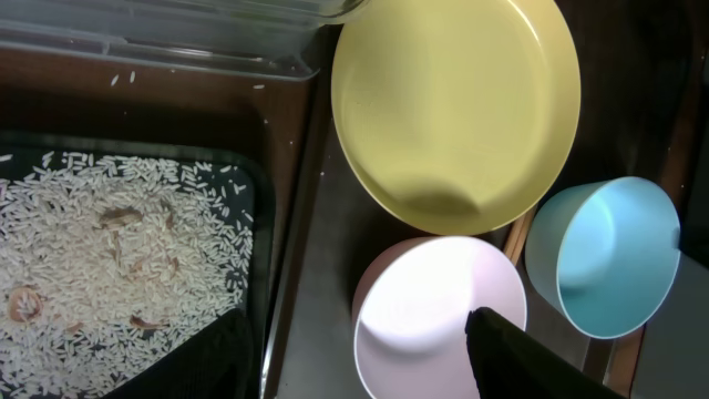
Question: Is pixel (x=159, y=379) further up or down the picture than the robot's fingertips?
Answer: down

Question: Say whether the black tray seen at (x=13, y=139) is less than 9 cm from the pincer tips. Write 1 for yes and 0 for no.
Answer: 0

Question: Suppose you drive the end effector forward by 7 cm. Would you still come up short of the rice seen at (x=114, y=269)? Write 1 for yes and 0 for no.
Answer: 1

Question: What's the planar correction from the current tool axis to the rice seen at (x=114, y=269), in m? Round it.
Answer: left: 0.14 m / down: 0.05 m

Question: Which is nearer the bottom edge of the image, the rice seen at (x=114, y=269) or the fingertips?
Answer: the fingertips

